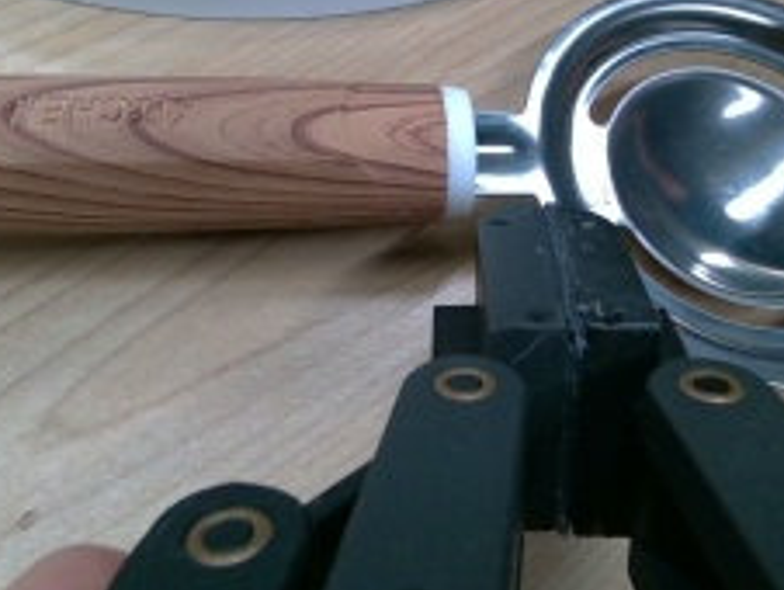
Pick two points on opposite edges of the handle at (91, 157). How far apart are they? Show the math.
Real size ~ 2.0 cm
Endpoints: (91, 78), (91, 230)
Size in pixels = 230 - 78 = 152 px
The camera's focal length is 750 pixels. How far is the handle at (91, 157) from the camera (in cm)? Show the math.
Depth = focal length * real size / size in pixels = 750 * 2.0 / 152 = 9.9 cm
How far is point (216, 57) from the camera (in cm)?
12.5
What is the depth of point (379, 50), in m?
0.132
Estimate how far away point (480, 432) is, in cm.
6.2
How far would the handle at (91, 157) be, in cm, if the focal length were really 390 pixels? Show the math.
Depth = focal length * real size / size in pixels = 390 * 2.0 / 152 = 5.1 cm
